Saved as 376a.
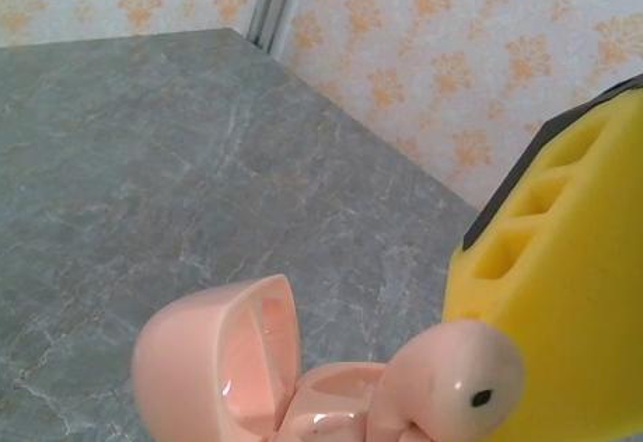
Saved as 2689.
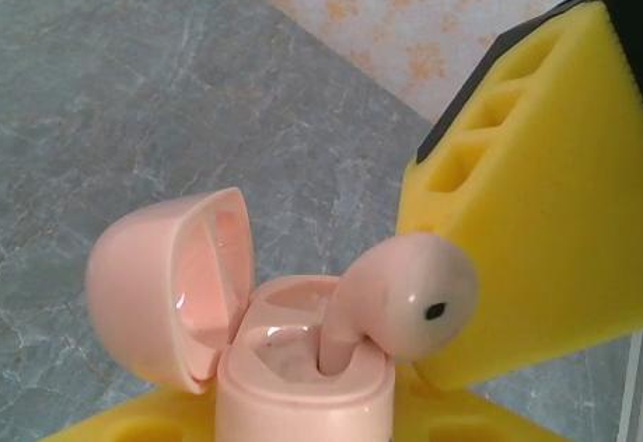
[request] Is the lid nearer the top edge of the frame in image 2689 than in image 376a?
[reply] Yes
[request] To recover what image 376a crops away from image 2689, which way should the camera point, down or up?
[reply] Down
